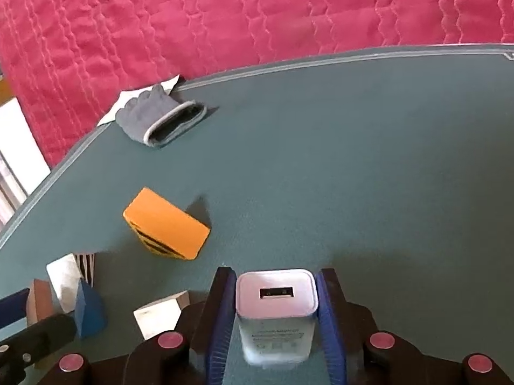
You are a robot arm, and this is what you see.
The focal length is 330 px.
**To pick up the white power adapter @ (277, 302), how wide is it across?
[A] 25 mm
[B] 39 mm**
[A] 25 mm

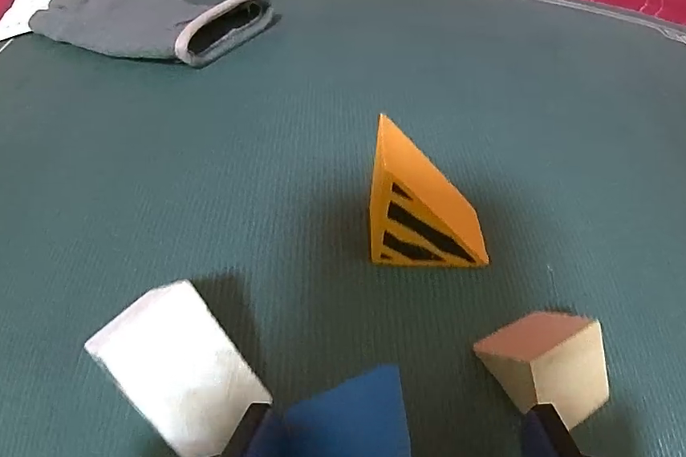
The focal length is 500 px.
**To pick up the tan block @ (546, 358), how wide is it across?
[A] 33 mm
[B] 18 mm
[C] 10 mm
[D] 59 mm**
[A] 33 mm

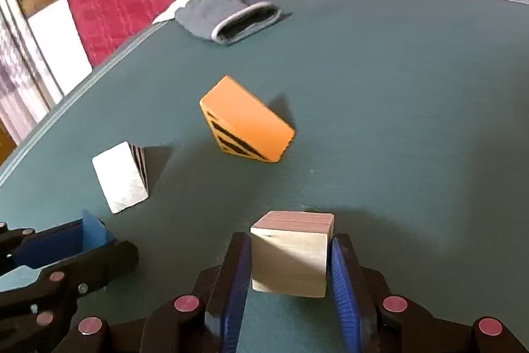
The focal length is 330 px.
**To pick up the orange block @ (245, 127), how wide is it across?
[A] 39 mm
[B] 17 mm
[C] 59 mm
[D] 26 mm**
[A] 39 mm

